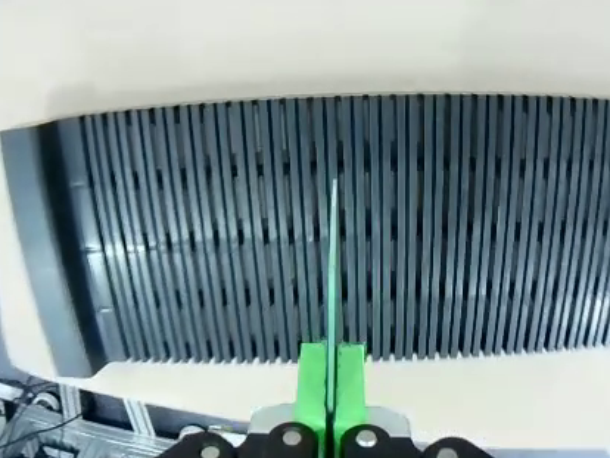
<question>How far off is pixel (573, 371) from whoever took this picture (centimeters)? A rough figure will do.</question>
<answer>38 centimeters</answer>
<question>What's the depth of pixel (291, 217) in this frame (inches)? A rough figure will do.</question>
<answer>13 inches</answer>
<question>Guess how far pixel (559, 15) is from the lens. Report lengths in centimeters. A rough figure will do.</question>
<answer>29 centimeters</answer>
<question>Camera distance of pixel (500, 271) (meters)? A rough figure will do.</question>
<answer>0.33 meters</answer>
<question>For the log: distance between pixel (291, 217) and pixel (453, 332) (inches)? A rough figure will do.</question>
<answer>5 inches</answer>
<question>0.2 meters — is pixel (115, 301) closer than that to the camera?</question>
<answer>no</answer>
